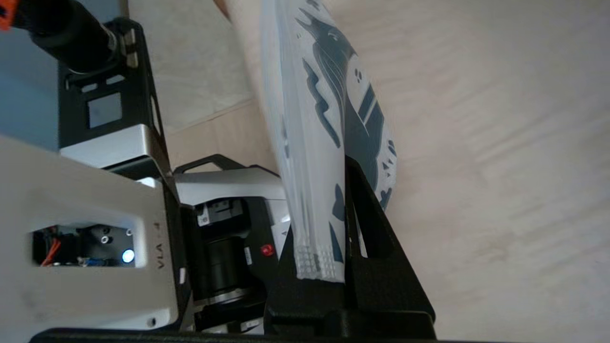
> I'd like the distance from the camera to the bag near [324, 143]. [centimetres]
Maybe 8.6 centimetres.
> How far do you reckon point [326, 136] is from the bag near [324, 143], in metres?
Somewhere around 0.003 metres.
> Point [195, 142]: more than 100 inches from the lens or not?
No.
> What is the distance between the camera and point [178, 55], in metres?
1.348 metres, roughly.
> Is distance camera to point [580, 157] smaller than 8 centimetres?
No.
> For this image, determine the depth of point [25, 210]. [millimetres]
It's roughly 230 millimetres from the lens.
